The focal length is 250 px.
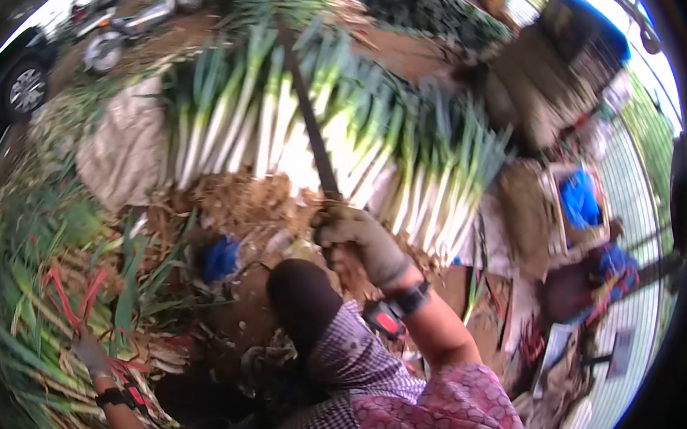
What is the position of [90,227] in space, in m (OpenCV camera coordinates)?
(-0.969, 0.080, 0.598)

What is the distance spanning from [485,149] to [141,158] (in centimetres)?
152.8

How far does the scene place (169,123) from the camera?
35.46 inches

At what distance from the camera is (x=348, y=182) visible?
92.8 centimetres

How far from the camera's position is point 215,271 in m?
0.735

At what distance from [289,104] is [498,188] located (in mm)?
911

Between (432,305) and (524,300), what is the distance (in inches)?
34.32

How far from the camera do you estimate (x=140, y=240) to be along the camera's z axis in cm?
70.0

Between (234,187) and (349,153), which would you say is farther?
(349,153)

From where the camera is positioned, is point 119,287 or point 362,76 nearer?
point 119,287

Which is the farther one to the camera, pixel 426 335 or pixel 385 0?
pixel 385 0

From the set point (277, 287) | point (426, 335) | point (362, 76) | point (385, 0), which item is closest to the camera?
point (426, 335)

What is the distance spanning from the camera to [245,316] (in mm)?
742

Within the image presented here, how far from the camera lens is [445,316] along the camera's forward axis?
0.312 m

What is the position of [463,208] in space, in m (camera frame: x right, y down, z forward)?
(0.459, -0.013, 0.883)

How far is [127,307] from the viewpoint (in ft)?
1.671

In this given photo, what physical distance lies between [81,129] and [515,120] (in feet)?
7.727

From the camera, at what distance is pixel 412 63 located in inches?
50.89

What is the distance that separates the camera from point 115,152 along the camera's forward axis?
0.797 metres

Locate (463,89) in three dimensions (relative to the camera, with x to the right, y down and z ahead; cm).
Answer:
(66.1, -63.3, 110.4)

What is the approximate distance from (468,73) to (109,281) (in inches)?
72.27

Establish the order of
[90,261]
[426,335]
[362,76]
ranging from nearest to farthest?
[426,335]
[90,261]
[362,76]

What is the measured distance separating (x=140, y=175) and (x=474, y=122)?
148.8 cm
